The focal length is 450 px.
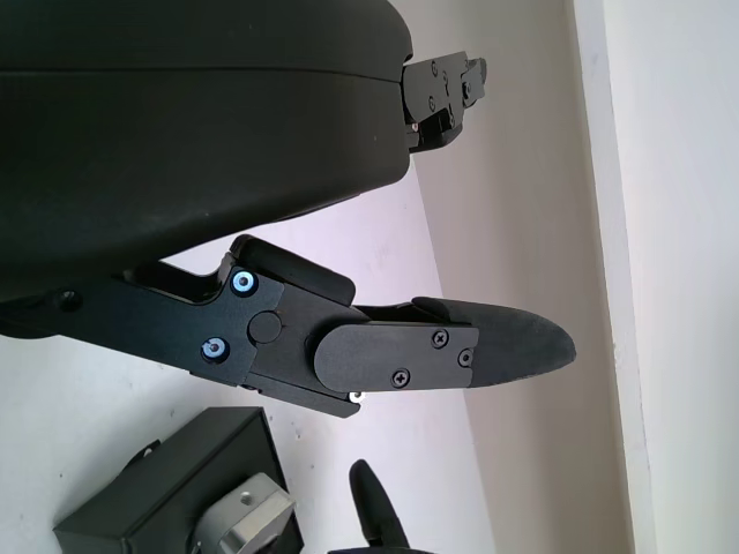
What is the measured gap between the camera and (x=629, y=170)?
1.495 feet

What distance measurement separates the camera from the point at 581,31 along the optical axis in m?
0.417

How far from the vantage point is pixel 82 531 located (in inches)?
5.78

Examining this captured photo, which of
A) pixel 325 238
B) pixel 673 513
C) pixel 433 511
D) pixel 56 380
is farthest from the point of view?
pixel 673 513

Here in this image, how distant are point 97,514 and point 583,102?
1.598 ft

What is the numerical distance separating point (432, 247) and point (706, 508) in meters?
0.443

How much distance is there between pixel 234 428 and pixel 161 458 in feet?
0.098

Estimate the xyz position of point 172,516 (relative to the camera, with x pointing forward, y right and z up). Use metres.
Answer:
(0.154, -0.067, -0.084)

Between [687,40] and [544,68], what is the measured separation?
128 mm

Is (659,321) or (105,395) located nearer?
(105,395)

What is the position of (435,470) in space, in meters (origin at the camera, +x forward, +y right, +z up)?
(0.437, 0.064, -0.192)

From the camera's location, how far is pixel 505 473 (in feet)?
1.961

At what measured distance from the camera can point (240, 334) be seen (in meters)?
0.083

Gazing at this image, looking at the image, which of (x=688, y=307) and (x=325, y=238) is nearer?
(x=325, y=238)

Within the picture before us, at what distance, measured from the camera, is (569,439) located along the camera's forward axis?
54.7 cm

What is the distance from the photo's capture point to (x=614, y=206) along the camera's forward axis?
43.6cm

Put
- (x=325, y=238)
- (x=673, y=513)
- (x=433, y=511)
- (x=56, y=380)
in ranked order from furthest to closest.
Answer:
1. (x=673, y=513)
2. (x=433, y=511)
3. (x=325, y=238)
4. (x=56, y=380)

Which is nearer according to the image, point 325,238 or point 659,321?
point 325,238

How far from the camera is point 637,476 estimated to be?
0.496 meters

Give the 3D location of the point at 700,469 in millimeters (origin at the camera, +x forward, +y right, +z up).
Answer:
(518, 382, -227)

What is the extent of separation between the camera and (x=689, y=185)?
453mm

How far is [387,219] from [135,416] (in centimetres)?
28.7

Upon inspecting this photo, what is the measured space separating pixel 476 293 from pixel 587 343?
5.31 inches
